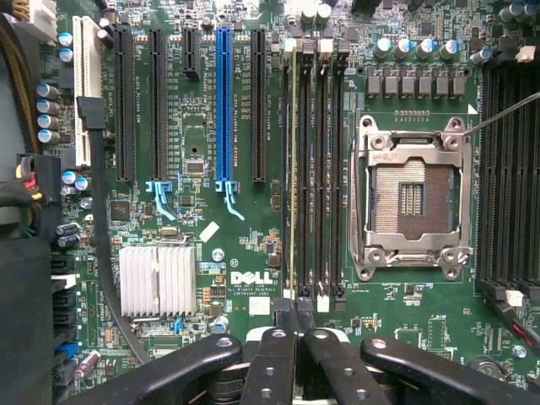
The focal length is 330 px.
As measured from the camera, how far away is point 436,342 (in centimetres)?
21.4

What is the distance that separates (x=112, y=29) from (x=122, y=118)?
0.053 metres

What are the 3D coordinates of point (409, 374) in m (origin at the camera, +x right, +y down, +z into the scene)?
(0.038, 0.046, 0.089)

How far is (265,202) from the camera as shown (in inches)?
8.20

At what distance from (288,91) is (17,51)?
0.503ft

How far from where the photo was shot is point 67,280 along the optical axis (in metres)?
0.204

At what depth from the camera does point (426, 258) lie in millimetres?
206

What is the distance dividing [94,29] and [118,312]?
17.1 centimetres

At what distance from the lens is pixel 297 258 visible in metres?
0.206

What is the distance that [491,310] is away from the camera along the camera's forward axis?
21.4 centimetres

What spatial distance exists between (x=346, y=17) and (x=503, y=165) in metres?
0.133

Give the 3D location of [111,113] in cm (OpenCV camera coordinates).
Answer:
(-9.8, -5.8, 20.5)

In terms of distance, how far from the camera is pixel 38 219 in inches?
7.08

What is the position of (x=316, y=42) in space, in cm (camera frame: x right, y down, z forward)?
(2.9, -10.1, 20.3)

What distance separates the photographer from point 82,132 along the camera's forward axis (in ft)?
0.626

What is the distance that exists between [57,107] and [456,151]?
0.248 m

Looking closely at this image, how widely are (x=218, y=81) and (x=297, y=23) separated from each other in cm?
6.1

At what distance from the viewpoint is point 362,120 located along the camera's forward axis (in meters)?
0.205
